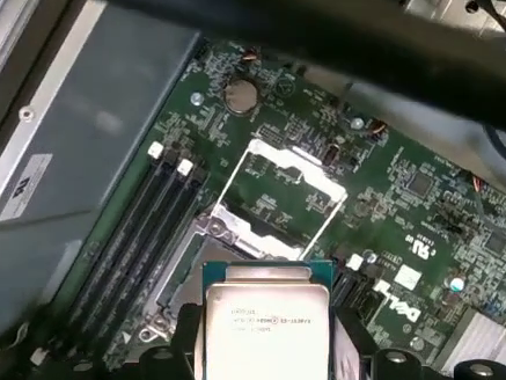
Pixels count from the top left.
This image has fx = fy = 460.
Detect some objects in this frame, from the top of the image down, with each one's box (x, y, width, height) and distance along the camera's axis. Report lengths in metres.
1. black RAM slot: [67, 152, 110, 179]; 0.286 m
2. black RAM slot: [91, 170, 114, 178]; 0.288 m
3. black RAM slot: [79, 170, 106, 175]; 0.289 m

